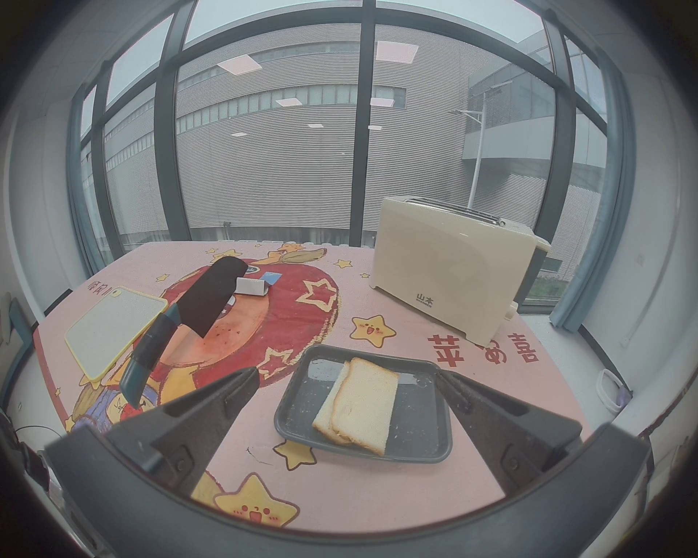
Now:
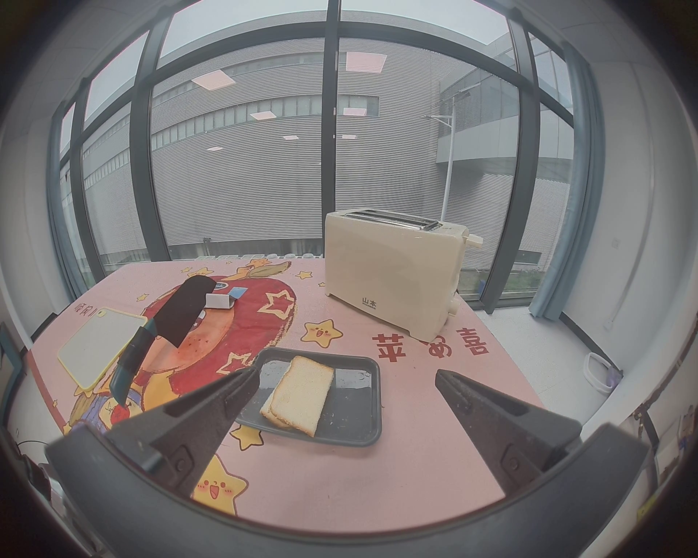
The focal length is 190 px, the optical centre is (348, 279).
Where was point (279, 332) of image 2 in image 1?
[324, 327]
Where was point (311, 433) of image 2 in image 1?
[380, 451]
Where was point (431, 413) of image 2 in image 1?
hidden
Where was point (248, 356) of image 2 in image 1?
[290, 354]
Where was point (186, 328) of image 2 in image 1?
[213, 315]
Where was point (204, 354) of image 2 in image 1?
[235, 347]
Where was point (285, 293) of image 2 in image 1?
[325, 282]
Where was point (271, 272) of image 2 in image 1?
[306, 258]
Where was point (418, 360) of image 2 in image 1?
[476, 366]
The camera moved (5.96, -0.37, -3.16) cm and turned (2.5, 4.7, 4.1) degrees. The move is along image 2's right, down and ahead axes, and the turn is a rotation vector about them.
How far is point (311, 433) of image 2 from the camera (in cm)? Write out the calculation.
Same point in image 1: (380, 451)
Lens distortion: too large to triangulate
Estimated depth ~ 14.2 cm
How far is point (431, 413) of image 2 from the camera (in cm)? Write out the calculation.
Same point in image 1: hidden, so can't triangulate
Estimated depth ~ 17.6 cm
